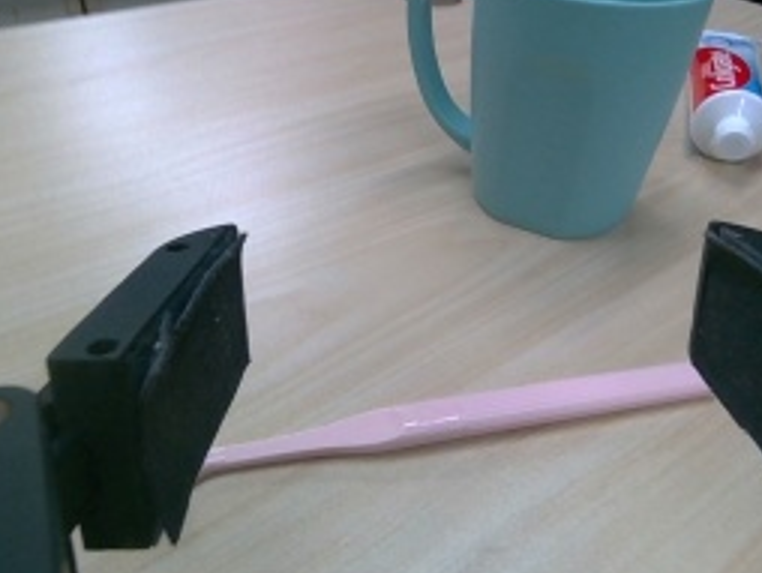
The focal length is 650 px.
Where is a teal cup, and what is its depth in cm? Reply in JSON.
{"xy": [592, 10], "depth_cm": 20.7}
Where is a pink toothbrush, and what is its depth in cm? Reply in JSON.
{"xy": [466, 415], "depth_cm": 18.9}
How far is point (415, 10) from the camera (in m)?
0.27
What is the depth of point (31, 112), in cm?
33.9
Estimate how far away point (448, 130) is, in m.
0.30
